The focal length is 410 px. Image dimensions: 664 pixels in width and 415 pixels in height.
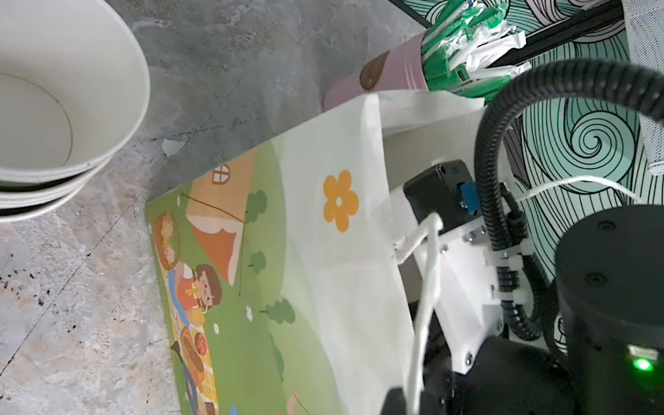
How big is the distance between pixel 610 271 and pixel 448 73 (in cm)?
27.6

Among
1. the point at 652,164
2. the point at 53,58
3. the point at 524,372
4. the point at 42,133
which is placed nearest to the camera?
the point at 524,372

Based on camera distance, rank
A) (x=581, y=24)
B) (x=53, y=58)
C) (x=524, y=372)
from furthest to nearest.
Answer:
(x=581, y=24), (x=53, y=58), (x=524, y=372)

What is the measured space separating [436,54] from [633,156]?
48.2 cm

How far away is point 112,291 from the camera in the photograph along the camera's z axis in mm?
350

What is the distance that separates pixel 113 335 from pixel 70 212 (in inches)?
3.57

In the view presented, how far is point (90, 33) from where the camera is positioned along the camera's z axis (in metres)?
0.21

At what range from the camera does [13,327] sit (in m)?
0.32

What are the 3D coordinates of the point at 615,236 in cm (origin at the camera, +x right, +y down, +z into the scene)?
(9.9, 1.0, 12.8)

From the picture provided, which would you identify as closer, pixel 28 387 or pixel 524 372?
pixel 524 372

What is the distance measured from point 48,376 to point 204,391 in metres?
0.10

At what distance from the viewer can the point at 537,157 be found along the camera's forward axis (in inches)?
29.33

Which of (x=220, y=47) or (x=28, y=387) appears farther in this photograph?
(x=220, y=47)

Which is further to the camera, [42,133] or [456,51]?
[456,51]

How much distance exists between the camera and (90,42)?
8.58 inches

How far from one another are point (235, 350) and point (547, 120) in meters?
0.71

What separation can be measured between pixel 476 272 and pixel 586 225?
0.07 meters

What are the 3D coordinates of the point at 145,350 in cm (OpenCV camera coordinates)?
(-14.0, 10.2, 35.9)

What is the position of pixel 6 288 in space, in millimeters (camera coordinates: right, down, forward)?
(-208, 47, 315)

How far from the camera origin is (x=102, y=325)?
0.34 meters

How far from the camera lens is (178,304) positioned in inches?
13.29

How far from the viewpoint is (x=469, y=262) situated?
19.7cm

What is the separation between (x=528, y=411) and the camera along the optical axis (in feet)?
0.56
